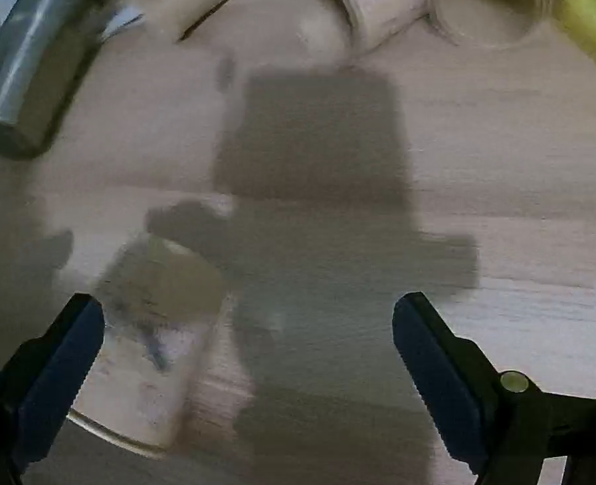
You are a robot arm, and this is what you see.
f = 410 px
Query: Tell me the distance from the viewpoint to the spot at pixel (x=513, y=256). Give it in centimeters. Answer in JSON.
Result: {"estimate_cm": 18}
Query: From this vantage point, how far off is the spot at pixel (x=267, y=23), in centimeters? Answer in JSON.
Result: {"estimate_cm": 29}
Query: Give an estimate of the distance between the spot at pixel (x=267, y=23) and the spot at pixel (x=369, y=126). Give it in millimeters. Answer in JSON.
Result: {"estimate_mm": 134}
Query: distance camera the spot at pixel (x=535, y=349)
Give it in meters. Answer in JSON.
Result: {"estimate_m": 0.16}
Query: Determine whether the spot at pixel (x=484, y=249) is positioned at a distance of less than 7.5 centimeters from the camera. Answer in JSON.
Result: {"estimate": false}
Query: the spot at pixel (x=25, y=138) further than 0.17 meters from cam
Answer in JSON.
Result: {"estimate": true}
